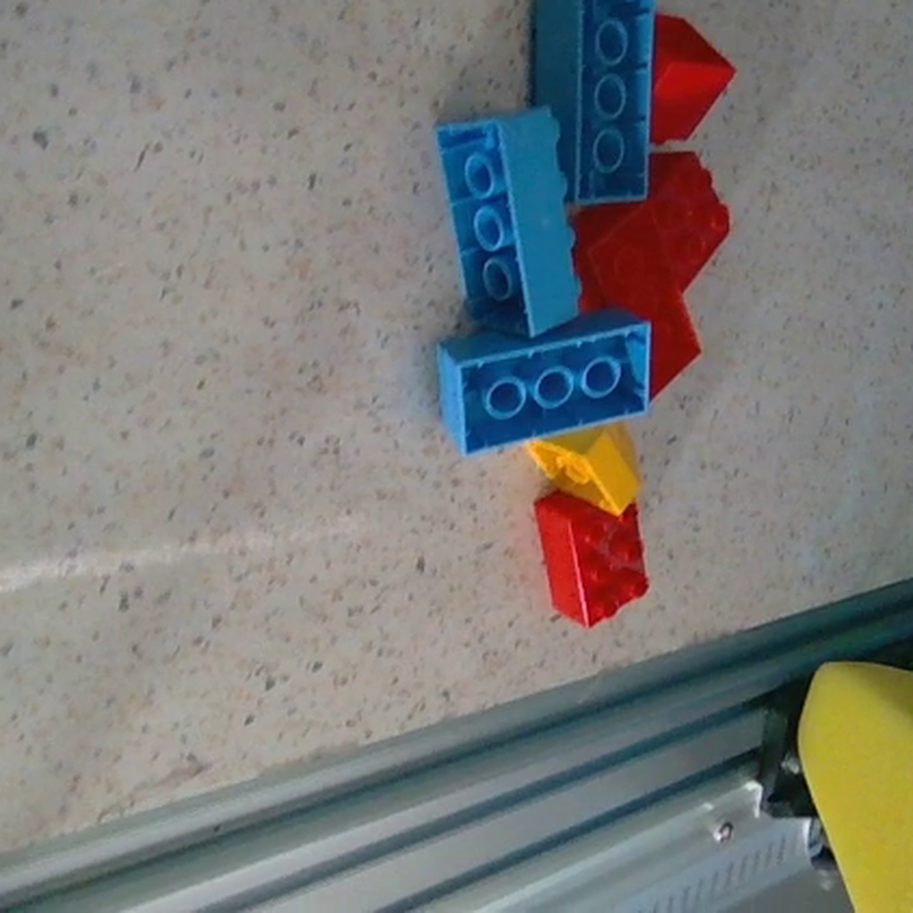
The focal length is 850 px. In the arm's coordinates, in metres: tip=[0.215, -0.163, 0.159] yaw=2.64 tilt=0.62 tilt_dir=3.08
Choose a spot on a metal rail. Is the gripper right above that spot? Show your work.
Metal rail: at (544, 795)
Spot straight below the gripper: (69, 419)
Offset right in the picture ≈ 0.176 m
Offset up in the picture ≈ -0.185 m
Picture right, in the arm's axes = (cos(yaw), sin(yaw)) = (cos(2.64), sin(2.64)) = (-0.877, 0.481)
Picture up, in the arm's axes = (-sin(yaw), cos(yaw)) = (-0.481, -0.877)
Move = offset right × picture right + offset up × picture up = 0.176 × (-0.877, 0.481) + (-0.185) × (-0.481, -0.877) = (-0.065, 0.247) m
New position = tip + move = (0.215, -0.163) + (-0.065, 0.247) = (0.150, 0.084) m
Length of the move = √((-0.065)² + 0.247²) = 0.255 m
Lined up (within 0.02 m)? 0.255 ≥ 0.02, so no
